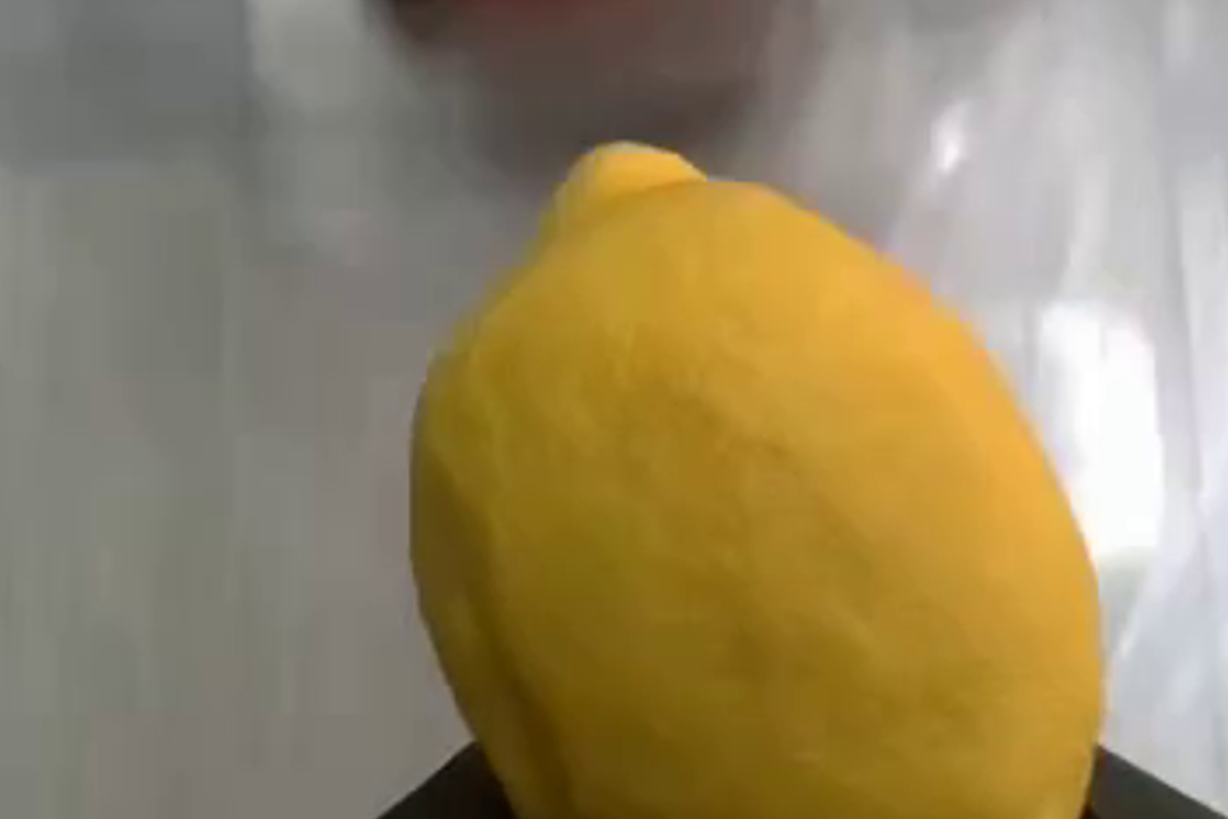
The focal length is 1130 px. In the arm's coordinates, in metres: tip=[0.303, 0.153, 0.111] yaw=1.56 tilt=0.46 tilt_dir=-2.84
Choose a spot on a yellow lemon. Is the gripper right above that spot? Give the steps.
Yellow lemon: at (757, 596)
Spot straight below the gripper: (765, 756)
Gap right in the picture ~ 0.002 m
Gap up in the picture ~ 0.013 m
Picture right, in the arm's axes = (cos(yaw), sin(yaw)) = (cos(1.56), sin(1.56)) = (0.011, 1.000)
Picture up, in the arm's axes = (-sin(yaw), cos(yaw)) = (-1.000, 0.011)
Move = gap right * picture right + gap up * picture up = 0.002 * (0.011, 1.000) + 0.013 * (-1.000, 0.011) = (-0.013, 0.002) m
Goal = tip + move = (0.303, 0.153) + (-0.013, 0.002) = (0.290, 0.155) m
Distance to move = sqrt((-0.013)**2 + 0.002**2) = 0.013 m
Lined up (within 0.02 m)? 0.013 < 0.02, so yes
